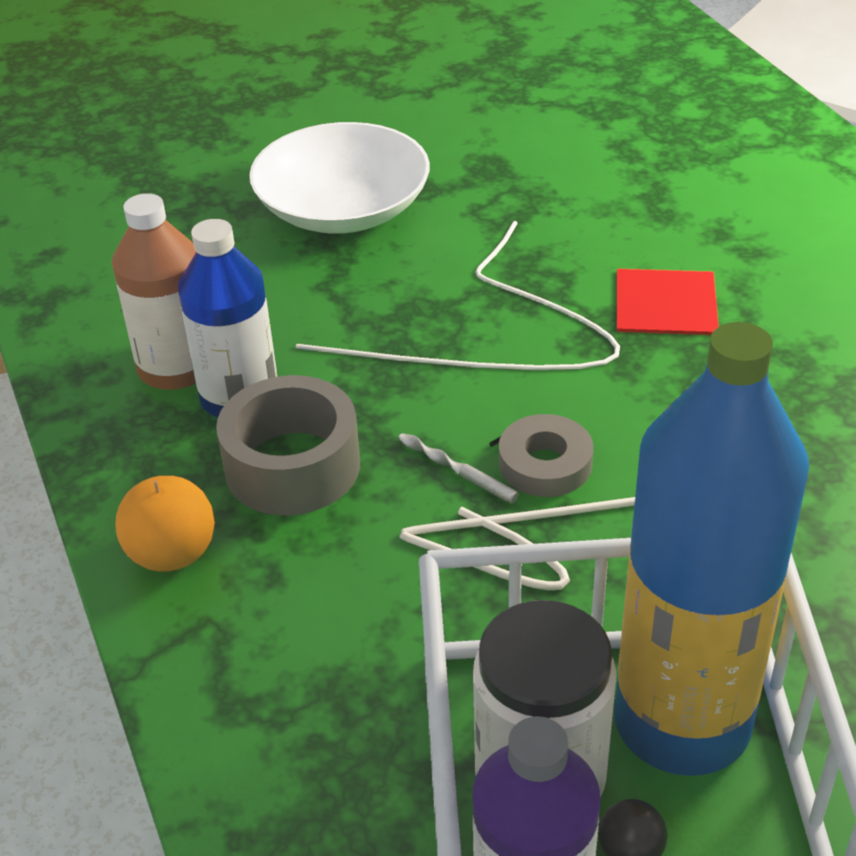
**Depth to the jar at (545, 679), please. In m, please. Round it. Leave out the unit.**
0.8

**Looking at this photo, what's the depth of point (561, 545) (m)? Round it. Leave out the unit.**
0.9

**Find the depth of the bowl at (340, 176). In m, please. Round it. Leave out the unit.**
1.4

